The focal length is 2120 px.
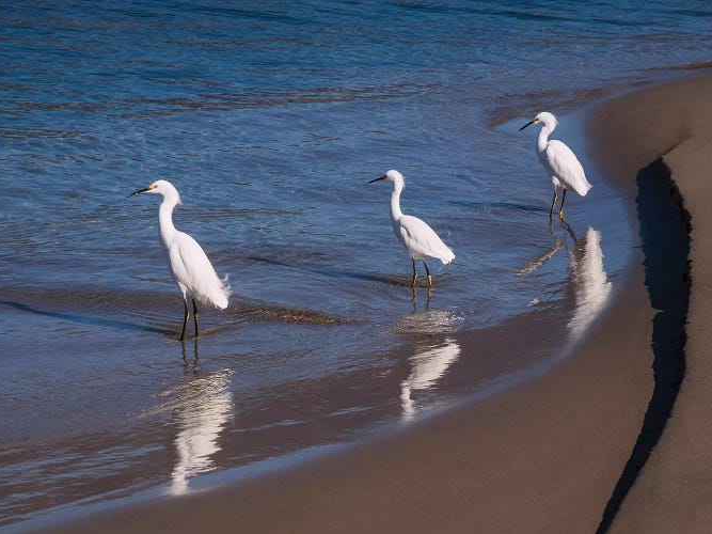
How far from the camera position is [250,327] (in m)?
14.4

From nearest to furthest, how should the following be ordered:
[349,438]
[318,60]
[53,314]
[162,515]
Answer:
[162,515], [349,438], [53,314], [318,60]

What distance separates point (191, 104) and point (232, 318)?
15748 mm

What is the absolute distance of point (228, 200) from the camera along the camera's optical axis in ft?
69.5

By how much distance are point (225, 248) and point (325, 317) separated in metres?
3.59

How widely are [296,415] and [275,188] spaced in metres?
11.2

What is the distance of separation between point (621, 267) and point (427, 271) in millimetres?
1522

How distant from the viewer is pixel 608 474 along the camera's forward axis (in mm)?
9037

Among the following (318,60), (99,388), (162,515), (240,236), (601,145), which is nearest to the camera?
(162,515)

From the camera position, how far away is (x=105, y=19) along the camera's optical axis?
42.3 m

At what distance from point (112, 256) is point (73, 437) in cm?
696

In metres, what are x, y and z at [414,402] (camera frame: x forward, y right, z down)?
(11.16, 0.31, 0.71)

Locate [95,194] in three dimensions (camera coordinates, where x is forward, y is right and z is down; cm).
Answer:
(2131, -262, -72)

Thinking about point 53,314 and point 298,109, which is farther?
point 298,109

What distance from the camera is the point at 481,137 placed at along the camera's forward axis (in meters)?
27.6

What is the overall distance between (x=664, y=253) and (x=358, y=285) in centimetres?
234

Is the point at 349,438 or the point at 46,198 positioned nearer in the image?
the point at 349,438

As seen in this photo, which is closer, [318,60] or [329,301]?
[329,301]

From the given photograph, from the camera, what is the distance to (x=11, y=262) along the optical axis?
17.0m

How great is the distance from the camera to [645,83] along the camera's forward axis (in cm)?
3490

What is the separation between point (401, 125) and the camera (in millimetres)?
28472

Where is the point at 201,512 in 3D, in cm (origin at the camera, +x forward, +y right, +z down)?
(865, -63, 100)

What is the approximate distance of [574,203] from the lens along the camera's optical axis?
71.6 feet
